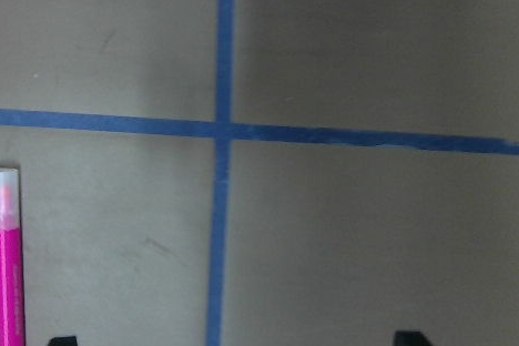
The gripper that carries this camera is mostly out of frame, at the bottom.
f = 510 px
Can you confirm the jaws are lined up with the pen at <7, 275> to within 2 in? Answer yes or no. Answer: no
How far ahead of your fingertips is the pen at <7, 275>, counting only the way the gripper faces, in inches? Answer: About 5.5 in, forward only.
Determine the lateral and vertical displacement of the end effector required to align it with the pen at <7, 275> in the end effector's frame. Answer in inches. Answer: It's 4.8 in to the left and 1.0 in down.
